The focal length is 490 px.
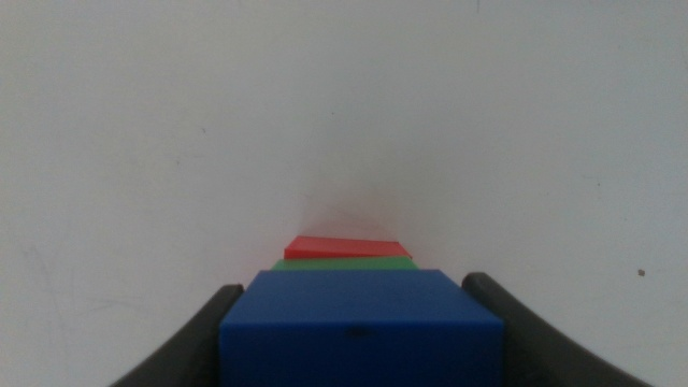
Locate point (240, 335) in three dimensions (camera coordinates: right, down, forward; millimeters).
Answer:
(-20, 28, 96)

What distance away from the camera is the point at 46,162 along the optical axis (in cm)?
23.6

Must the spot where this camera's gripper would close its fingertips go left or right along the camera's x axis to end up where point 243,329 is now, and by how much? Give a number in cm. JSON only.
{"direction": "left", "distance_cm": 2.4}

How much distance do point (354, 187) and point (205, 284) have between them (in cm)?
8.6

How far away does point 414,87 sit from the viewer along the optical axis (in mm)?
244

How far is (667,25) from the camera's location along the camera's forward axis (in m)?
0.248

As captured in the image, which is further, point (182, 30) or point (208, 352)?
point (182, 30)

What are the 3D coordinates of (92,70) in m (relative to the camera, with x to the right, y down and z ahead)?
(-0.120, -0.059, 0.235)

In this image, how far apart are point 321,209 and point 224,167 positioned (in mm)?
52

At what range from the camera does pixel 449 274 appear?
24.4cm

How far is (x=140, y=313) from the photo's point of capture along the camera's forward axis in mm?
238

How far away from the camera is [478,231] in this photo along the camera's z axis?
244 mm

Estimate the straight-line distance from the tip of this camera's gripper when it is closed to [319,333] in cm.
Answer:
2.3

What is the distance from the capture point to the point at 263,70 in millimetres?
238

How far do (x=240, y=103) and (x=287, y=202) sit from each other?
0.175 ft

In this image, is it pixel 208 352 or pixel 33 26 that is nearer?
pixel 208 352

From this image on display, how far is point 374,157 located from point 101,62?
139 millimetres

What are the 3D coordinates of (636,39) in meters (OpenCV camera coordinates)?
(0.149, -0.079, 0.248)

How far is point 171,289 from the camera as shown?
9.38 inches

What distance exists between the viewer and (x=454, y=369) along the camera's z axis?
0.100m

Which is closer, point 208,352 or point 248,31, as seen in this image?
point 208,352

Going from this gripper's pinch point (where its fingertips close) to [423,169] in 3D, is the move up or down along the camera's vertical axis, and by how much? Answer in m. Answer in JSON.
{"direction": "up", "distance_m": 0.043}

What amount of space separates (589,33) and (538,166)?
0.072 metres

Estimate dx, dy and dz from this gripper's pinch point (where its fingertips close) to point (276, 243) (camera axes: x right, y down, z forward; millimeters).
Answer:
(-37, -7, 118)

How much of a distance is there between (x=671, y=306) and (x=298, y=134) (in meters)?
0.206
